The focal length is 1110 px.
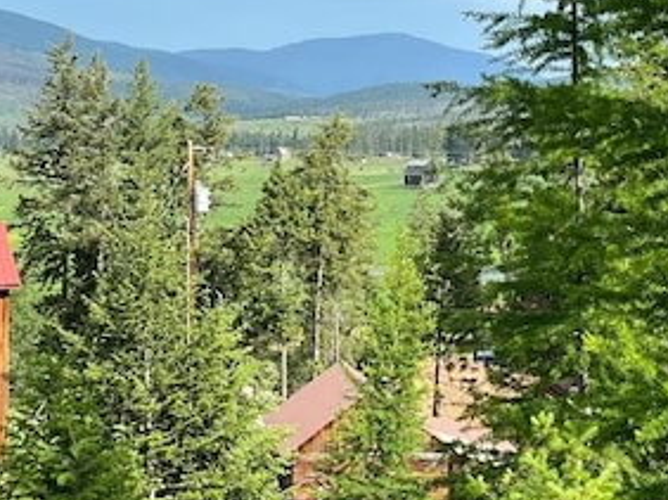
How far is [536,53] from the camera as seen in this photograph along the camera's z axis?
1703cm

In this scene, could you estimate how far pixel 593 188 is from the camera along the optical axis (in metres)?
17.0

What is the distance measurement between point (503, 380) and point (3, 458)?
300 inches

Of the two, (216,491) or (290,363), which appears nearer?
(216,491)

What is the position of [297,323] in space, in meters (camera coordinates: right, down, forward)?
(-2.01, 3.91, 60.96)

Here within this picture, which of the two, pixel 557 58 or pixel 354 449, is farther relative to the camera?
pixel 354 449

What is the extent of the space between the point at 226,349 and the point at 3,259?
8.03 metres

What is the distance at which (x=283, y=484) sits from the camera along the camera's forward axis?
1803 inches

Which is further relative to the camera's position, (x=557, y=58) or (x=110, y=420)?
(x=110, y=420)

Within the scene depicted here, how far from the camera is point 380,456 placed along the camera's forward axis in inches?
1062

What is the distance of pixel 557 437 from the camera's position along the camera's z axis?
735 cm

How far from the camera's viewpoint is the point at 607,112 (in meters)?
7.47

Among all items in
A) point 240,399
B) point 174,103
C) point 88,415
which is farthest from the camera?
point 174,103

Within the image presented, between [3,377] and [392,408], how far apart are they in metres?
13.1

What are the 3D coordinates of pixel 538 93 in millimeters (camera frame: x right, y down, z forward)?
(1395, -1068, 7550)

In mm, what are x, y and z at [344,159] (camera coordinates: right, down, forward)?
(605, -5206, 63843)

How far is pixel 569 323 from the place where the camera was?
15072 millimetres

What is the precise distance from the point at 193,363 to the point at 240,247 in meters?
29.3

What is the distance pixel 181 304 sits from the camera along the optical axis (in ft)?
102

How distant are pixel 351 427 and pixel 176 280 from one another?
295 inches

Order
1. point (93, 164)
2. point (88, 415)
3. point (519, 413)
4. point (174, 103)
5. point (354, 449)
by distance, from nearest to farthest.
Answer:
point (88, 415), point (519, 413), point (354, 449), point (93, 164), point (174, 103)

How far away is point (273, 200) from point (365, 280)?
23.4 feet

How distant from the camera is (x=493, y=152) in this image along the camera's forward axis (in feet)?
56.3
